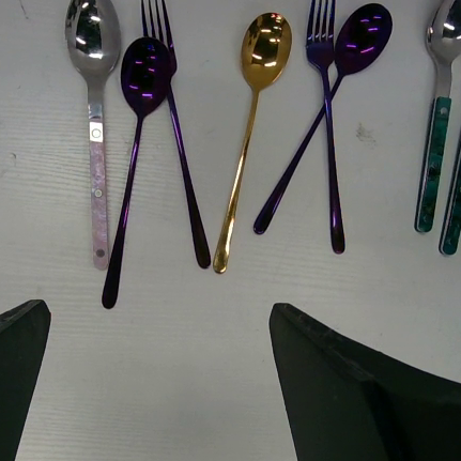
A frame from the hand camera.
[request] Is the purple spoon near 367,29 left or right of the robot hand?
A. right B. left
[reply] A
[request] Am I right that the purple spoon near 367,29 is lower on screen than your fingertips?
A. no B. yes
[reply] A
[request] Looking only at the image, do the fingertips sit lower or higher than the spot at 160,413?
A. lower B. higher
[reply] B
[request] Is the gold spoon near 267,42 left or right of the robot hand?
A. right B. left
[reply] A
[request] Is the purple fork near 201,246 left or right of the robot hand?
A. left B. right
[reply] B
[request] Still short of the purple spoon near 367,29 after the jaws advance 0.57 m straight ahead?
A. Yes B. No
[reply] B
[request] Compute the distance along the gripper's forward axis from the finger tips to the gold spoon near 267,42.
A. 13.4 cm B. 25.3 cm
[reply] B
